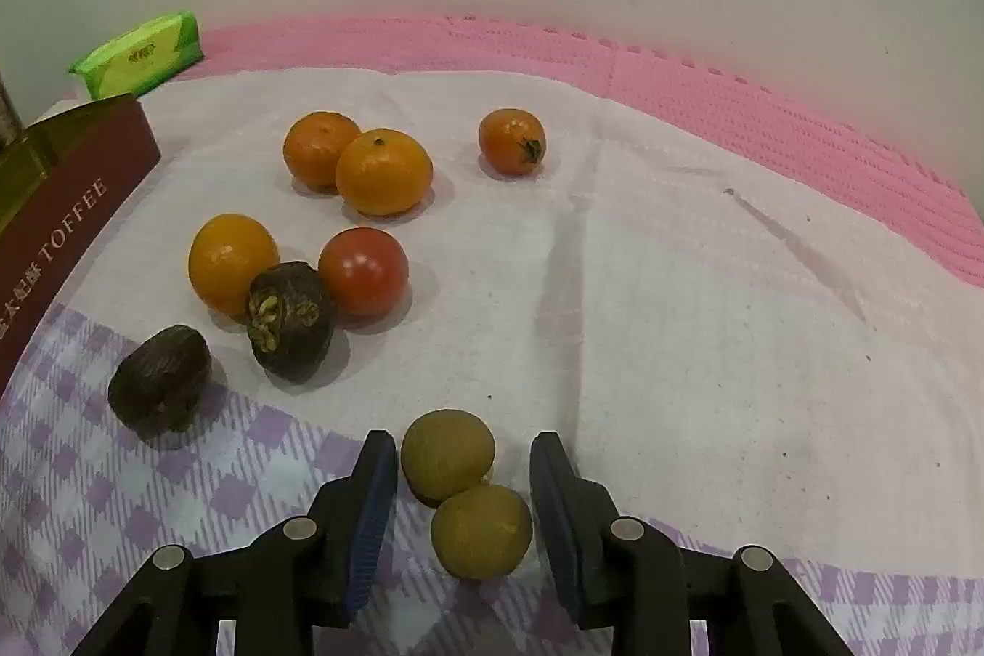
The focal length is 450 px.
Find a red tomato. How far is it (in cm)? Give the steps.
Pixel: (363, 267)
Endpoints: (344, 231), (388, 311)
Span in the image = √((388 - 344)² + (311 - 231)²) = 91 px
True span ≈ 3.0 cm
Distance = focal length × true span / span in the image = 450 × 3.0 / 91 = 14.8 cm
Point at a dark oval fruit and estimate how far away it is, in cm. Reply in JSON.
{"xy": [157, 386], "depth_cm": 11.0}
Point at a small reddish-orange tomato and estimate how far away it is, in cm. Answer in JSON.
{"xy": [513, 139], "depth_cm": 18.5}
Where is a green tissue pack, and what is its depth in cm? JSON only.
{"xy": [149, 54], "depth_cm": 29.4}
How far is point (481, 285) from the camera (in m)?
0.163
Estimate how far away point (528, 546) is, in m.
0.100
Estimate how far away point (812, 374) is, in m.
0.137
